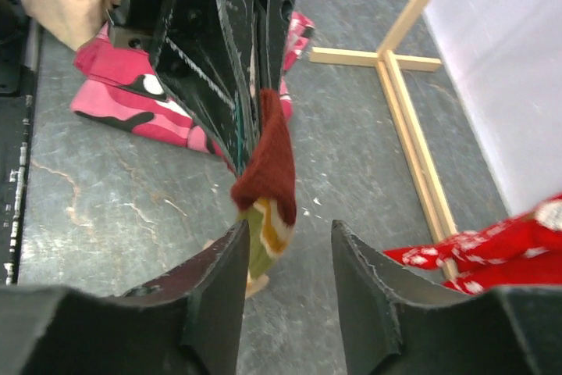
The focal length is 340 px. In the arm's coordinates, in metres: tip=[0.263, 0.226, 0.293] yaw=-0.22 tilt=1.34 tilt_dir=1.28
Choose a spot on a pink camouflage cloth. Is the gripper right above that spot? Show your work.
Pink camouflage cloth: at (122, 99)
Where the gripper would land: (219, 302)
Offset right in the image: about -0.150 m
Offset up in the image: about 0.238 m
Image right, in the arm's axes = (cos(yaw), sin(yaw)) = (cos(-0.22), sin(-0.22)) = (0.976, -0.218)
Image up, in the arm's axes = (-sin(yaw), cos(yaw)) = (0.218, 0.976)
Move = offset right * image right + offset up * image up = -0.150 * (0.976, -0.218) + 0.238 * (0.218, 0.976) = (-0.095, 0.265) m
New position = tip + move = (0.263, 0.226) + (-0.095, 0.265) = (0.168, 0.491) m
Length of the move = sqrt((-0.095)^2 + 0.265^2) = 0.282 m
Lined up (within 0.02 m)? 0.282 >= 0.02, so no
